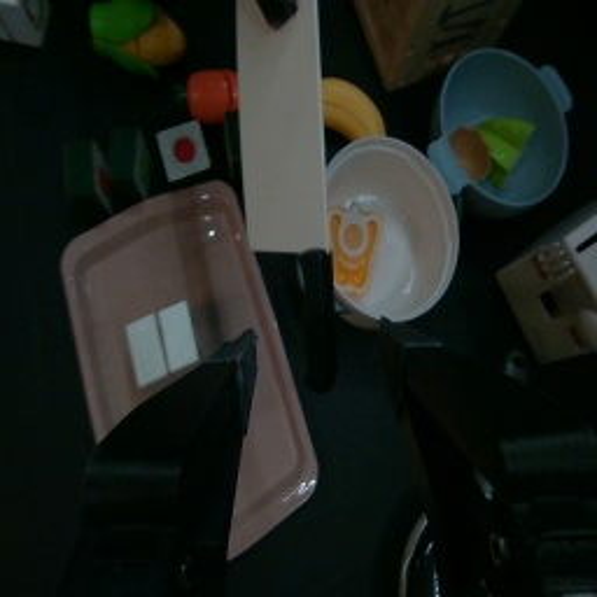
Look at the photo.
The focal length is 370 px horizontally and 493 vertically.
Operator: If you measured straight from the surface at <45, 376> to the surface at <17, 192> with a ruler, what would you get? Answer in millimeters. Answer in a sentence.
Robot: As the crow flies, the surface at <45, 376> to the surface at <17, 192> is 131 mm.
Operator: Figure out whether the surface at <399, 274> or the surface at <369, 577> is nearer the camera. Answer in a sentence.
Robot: The surface at <369, 577> and the surface at <399, 274> differ in depth, and the closer of them is the surface at <369, 577>.
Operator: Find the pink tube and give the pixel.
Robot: I don't see any pink tube in this image.
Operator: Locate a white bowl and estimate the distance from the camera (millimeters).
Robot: <390, 222>, 362 mm
